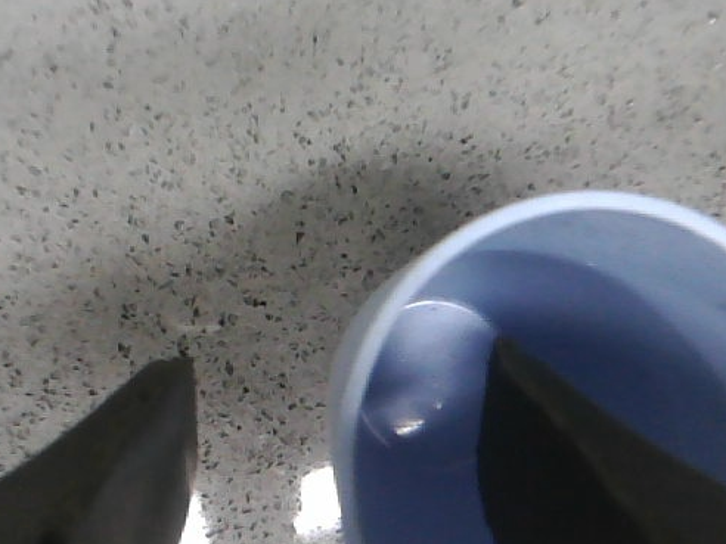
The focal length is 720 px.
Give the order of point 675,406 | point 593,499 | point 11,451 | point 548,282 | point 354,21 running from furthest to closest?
1. point 354,21
2. point 11,451
3. point 548,282
4. point 675,406
5. point 593,499

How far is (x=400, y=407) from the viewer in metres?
0.209

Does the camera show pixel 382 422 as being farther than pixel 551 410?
Yes

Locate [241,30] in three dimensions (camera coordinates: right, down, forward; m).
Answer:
(-0.036, -0.072, 0.211)

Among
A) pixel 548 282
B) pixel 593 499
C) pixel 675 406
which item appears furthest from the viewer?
pixel 548 282

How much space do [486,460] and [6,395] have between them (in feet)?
0.459

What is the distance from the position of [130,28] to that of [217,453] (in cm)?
12.4

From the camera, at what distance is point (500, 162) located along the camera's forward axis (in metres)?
0.219

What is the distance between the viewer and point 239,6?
0.695 ft

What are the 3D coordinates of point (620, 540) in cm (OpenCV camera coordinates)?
(2.6, 2.7, 7.7)

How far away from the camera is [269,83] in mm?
211

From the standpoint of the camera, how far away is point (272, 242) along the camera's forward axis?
0.682 ft

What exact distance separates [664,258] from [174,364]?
8.3 centimetres

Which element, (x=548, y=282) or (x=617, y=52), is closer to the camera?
(x=548, y=282)

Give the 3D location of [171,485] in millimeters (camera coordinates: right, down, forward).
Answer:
(-26, 29, 101)

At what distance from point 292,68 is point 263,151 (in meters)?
0.027

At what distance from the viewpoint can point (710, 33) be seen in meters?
0.230

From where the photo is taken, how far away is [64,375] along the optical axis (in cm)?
19.8

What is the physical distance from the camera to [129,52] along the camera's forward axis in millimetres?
207

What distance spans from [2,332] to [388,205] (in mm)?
113

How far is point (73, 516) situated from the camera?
72 millimetres

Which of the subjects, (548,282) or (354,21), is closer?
(548,282)

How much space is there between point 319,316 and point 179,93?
0.077m
